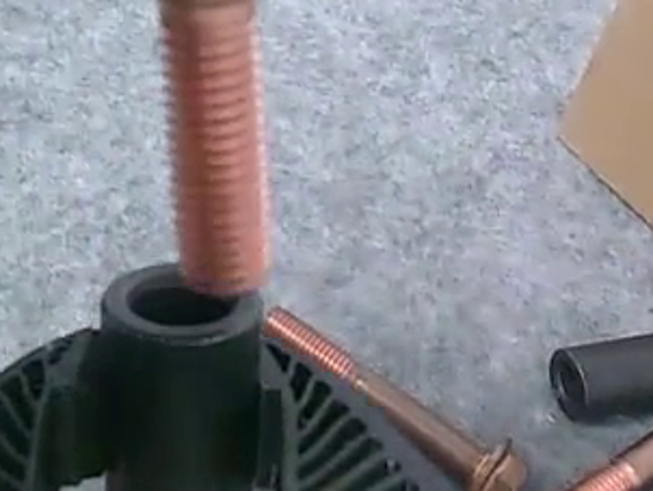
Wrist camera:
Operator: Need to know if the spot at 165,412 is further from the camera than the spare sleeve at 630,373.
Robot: no
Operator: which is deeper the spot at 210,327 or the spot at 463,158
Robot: Of the two, the spot at 210,327 and the spot at 463,158, the farther is the spot at 463,158.
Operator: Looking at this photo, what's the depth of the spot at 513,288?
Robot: In this image, the depth of the spot at 513,288 is roughly 0.279 metres.
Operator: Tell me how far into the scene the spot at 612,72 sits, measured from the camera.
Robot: In camera coordinates, the spot at 612,72 has a depth of 0.274 metres.
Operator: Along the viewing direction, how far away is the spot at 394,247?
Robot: The distance between the camera and the spot at 394,247 comes out to 0.280 metres.
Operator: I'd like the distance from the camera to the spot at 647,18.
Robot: The photo places the spot at 647,18 at a depth of 0.255 metres.
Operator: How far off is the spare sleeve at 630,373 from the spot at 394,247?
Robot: Going straight from the spot at 394,247 to the spare sleeve at 630,373 covers 0.069 metres.
